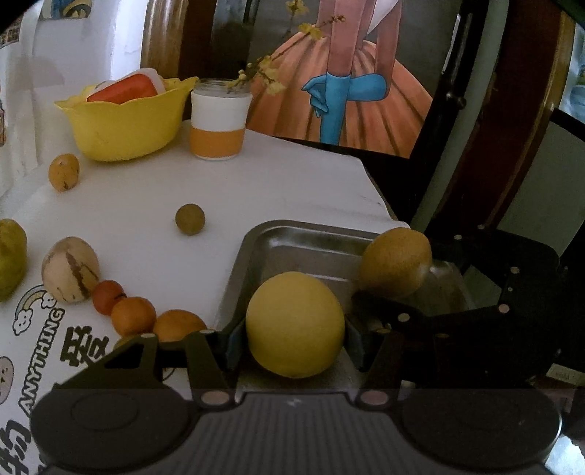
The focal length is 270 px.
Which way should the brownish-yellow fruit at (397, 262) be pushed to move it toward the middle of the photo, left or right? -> left
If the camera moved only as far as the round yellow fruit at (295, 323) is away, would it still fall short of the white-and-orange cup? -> yes
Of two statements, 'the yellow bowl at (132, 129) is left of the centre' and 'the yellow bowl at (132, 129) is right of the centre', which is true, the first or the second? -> the first
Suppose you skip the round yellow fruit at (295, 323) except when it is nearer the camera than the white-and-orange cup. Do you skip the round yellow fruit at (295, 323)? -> no
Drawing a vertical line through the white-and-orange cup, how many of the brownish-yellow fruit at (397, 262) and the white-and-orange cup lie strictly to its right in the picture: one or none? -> one
